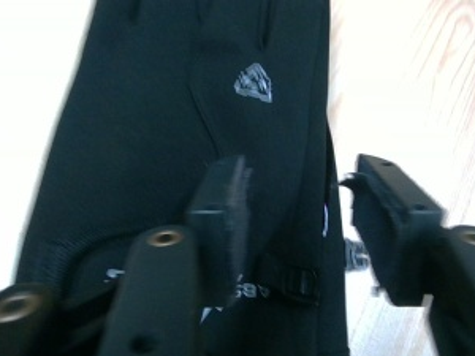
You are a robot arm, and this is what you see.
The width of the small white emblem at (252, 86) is 15 millimeters.
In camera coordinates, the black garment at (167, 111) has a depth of 146 millimeters.
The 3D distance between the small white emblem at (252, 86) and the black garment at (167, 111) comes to 39 millimeters.
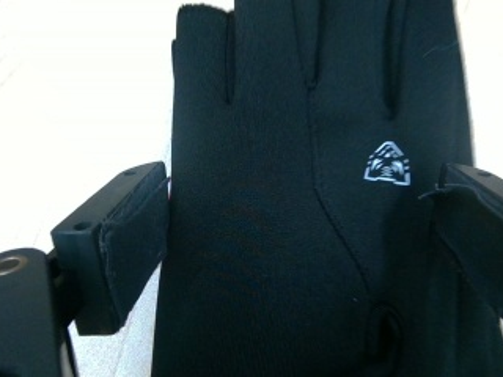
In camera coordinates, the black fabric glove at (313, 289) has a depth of 103 millimeters.
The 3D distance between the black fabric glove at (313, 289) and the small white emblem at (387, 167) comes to 49 millimeters.
